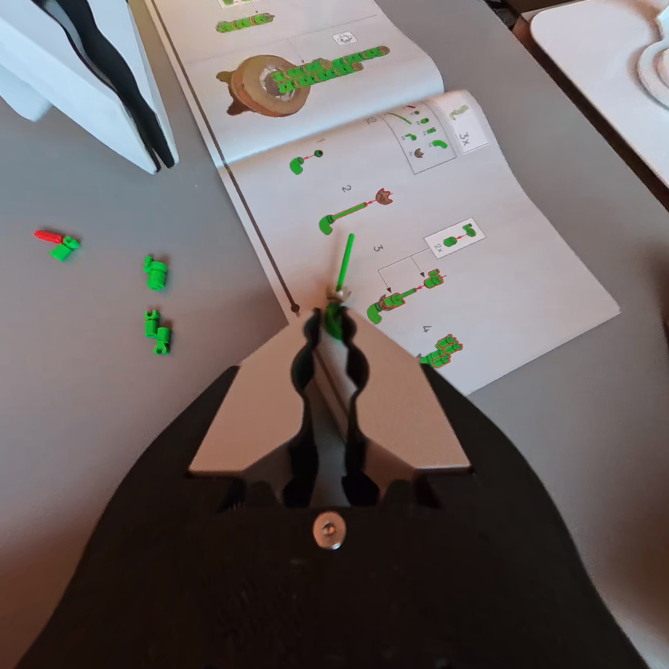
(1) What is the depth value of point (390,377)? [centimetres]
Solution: About 9.0 cm
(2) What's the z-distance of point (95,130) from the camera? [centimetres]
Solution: About 12.1 cm
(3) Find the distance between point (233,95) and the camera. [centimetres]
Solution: About 19.8 cm
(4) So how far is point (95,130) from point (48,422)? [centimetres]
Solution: About 13.7 cm
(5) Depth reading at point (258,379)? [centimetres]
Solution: About 8.9 cm
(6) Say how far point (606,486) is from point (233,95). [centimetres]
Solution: About 32.2 cm
